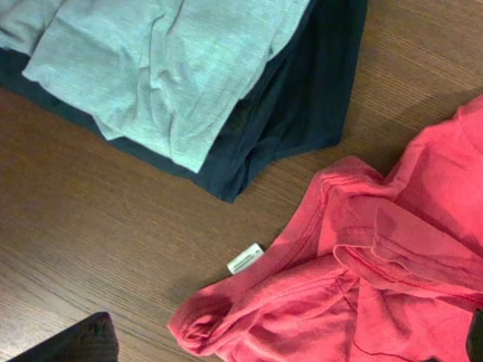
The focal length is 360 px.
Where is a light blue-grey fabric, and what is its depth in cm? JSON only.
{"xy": [151, 62], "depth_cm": 23.7}
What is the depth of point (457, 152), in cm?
29.6
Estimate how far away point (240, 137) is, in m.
0.27
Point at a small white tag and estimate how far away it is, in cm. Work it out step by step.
Pixel: (253, 253)
Opposite edges: (231, 270), (260, 248)
Size in the image = √((260 - 231)² + (270 - 248)²) = 36 px
Physical size ≈ 3.2 cm
Depth = focal length × physical size / size in the image = 360 × 3.2 / 36 = 32.0 cm
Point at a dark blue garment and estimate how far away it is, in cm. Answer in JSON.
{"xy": [285, 122], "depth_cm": 28.5}
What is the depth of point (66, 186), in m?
0.32
